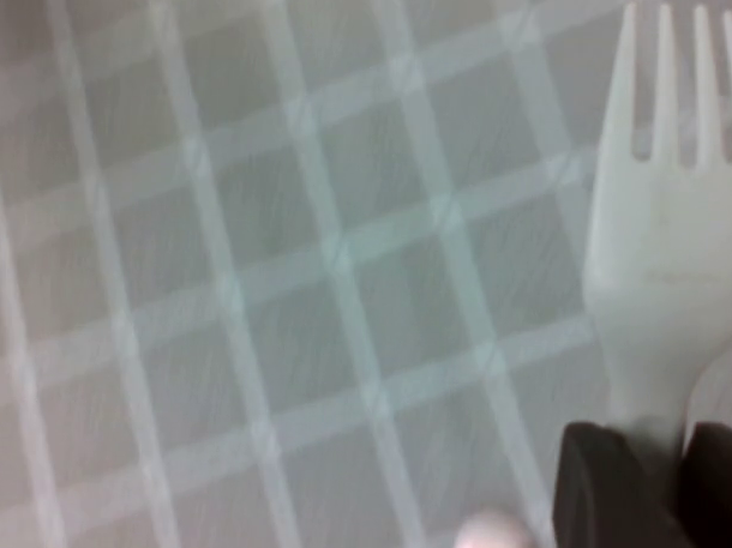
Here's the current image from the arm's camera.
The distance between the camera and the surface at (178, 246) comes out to eleven inches.
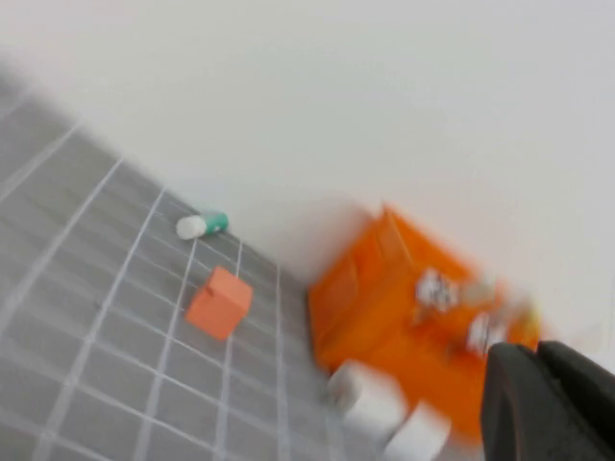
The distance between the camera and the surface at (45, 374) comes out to thirteen inches.
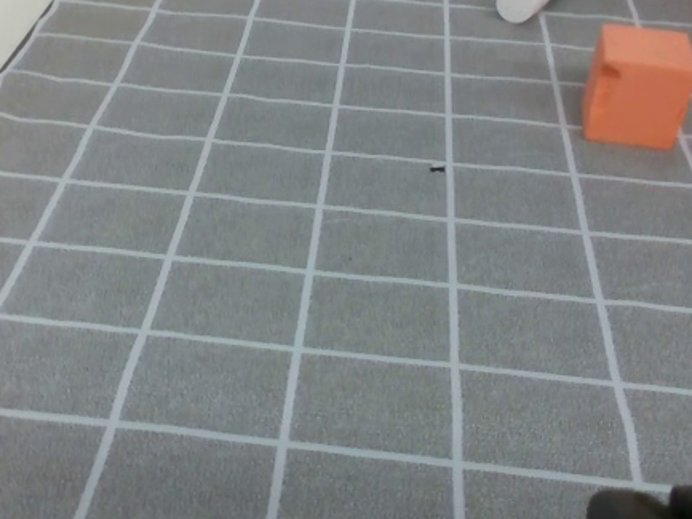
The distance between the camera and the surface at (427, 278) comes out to fourteen inches.
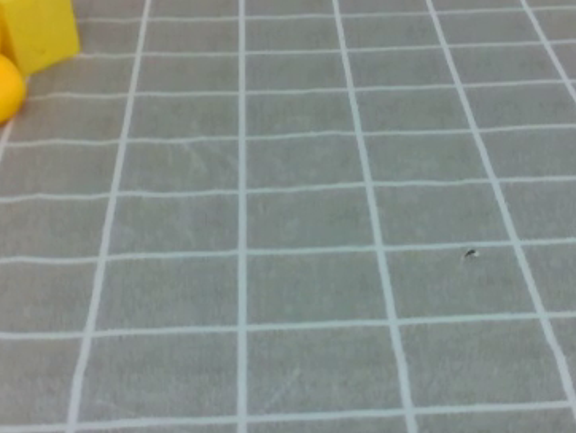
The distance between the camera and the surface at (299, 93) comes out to eighteen inches.
